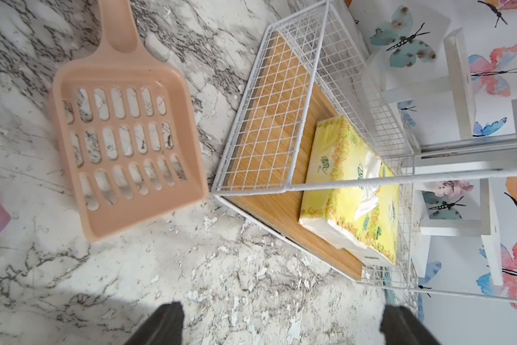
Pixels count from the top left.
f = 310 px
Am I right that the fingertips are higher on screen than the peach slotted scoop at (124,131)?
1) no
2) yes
1
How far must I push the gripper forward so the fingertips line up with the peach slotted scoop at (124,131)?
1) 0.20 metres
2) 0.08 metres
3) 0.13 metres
3
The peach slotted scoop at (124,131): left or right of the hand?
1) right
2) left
2
